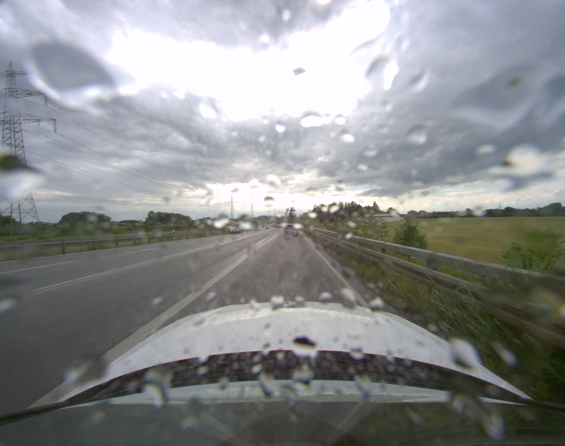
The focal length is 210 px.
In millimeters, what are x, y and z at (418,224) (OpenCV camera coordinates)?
(12791, 265, 20477)

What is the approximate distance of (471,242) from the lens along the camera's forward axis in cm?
4004

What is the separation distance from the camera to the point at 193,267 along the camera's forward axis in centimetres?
740

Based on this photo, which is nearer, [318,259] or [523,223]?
[318,259]

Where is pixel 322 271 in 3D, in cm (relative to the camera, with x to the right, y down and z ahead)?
(113, 152, 656)

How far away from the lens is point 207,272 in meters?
6.64

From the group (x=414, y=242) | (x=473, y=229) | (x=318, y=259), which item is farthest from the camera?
(x=473, y=229)

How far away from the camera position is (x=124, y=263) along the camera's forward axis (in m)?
8.65

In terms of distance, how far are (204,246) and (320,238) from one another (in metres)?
8.98

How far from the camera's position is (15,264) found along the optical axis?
893 centimetres

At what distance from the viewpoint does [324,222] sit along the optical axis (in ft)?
206

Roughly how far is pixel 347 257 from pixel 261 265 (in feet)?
12.0

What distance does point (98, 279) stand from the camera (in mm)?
6037

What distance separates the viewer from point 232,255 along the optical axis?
10.3m

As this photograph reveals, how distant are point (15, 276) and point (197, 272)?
572cm

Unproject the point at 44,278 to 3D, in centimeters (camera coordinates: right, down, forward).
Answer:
(-718, 167, 626)

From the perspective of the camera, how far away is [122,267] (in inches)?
306

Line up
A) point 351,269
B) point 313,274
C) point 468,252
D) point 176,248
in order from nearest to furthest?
point 313,274
point 351,269
point 176,248
point 468,252

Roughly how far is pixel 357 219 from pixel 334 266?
27425 mm

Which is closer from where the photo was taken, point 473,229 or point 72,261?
point 72,261

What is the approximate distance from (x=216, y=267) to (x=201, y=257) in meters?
2.80

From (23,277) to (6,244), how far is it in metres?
7.37
